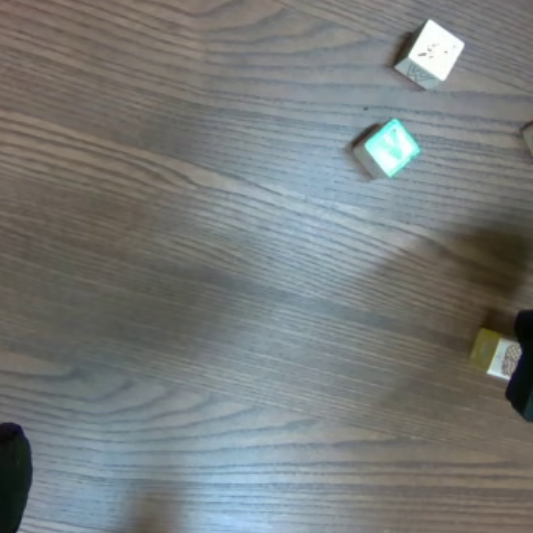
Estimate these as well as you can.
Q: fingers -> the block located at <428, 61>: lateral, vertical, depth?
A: Right: 9.5 cm, then up: 5.2 cm, then forward: 29.5 cm.
